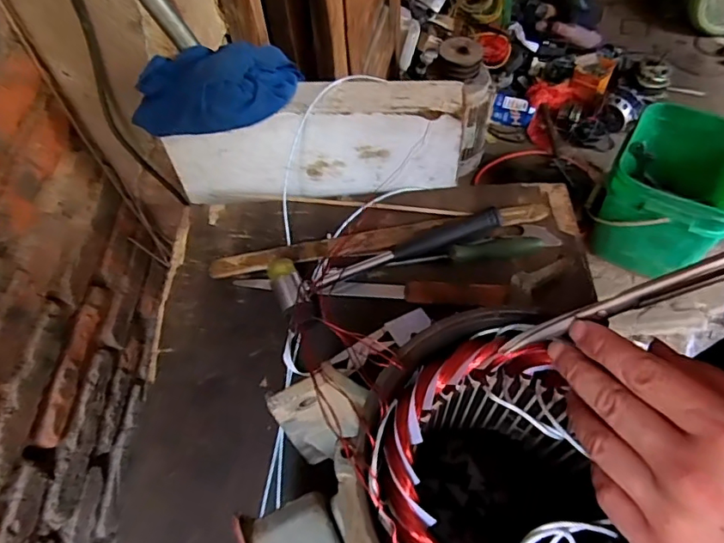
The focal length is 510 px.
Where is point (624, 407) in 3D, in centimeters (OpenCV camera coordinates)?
(12.7, 6.6, 24.8)

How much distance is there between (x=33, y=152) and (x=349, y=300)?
0.428m

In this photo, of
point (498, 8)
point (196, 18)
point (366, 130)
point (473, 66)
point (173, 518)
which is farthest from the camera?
point (498, 8)

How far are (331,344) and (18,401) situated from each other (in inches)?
14.46

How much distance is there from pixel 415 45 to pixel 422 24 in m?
0.070

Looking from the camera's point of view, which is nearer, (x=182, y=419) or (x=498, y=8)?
(x=182, y=419)

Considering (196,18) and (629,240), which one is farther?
(629,240)

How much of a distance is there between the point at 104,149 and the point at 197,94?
0.305 meters

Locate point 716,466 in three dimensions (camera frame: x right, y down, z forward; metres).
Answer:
(0.148, 0.081, 0.214)

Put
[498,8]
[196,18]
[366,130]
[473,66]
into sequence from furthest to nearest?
[498,8], [473,66], [196,18], [366,130]

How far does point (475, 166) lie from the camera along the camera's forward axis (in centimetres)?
153.2

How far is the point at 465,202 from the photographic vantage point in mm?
614

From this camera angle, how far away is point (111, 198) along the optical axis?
784 mm

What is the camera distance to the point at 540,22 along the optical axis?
5.398 ft

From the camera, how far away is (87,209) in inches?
28.58

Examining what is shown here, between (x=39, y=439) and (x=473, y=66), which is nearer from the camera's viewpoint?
(x=39, y=439)

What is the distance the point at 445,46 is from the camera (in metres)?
1.293

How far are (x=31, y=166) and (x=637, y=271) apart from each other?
1.388 meters

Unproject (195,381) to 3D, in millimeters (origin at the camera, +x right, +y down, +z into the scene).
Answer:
(-169, 112, 520)

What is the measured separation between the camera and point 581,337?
279 mm

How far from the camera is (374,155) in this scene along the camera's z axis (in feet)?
1.992

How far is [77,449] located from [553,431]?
0.639m

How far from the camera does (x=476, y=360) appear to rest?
329 mm
